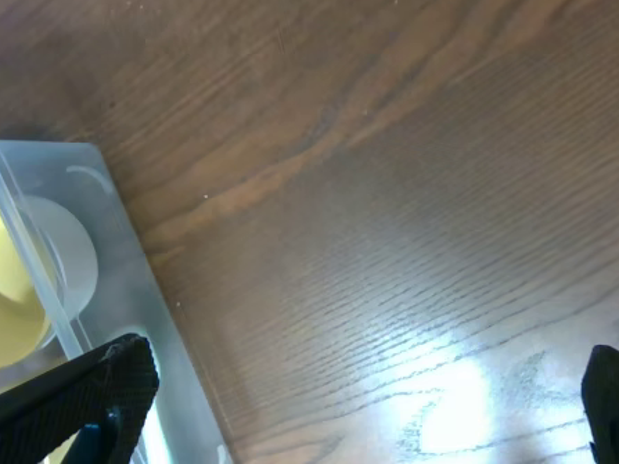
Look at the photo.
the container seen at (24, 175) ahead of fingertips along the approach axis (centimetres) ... 17
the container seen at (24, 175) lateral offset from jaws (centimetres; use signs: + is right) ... -20
